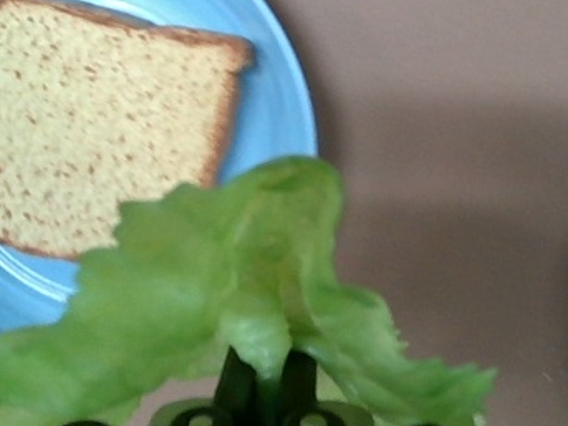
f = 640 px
Point (474, 116) sits 264mm from the camera.
Of the pair the lettuce at pixel (199, 315) and point (184, 150), the one farther out is point (184, 150).
The camera is separated from point (67, 350) by 145mm.
Point (204, 111) appears at a camera distance of 253mm.
The distance from the camera to point (477, 37) is 253mm.
From the viewpoint of this photo, point (361, 279) is 297mm away.
